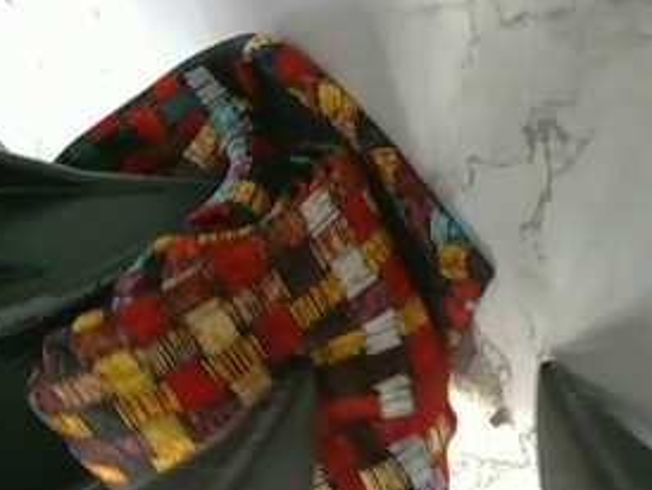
Compute the depth of pixel <503, 434> in camera coordinates.
0.175 meters, roughly.
is pixel <117, 229> more distant from the lens than the roll @ <255, 308>
Yes or no?
yes
Next: pixel <65, 227> or pixel <60, 67>, which is closer to the camera?
That would be pixel <65, 227>.
I'm trying to figure out if pixel <160, 239> or pixel <58, 453> is closer to the camera. Which?
That's pixel <160, 239>.
Give an estimate of the distance between the roll @ <255, 308> and pixel <74, 377>.
Somewhere around 0.032 meters.
Distance between pixel <65, 227> and pixel <60, 67> please
Looks like 0.172 meters.
